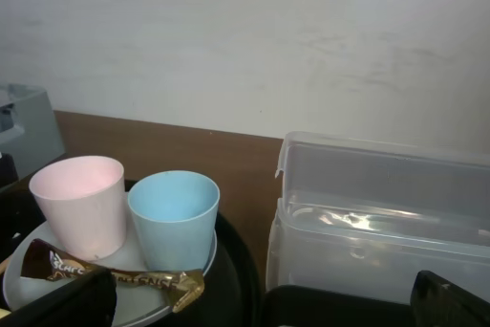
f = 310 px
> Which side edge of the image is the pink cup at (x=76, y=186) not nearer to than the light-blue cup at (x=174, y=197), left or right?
right
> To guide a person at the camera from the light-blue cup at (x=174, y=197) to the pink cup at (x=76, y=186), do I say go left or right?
left
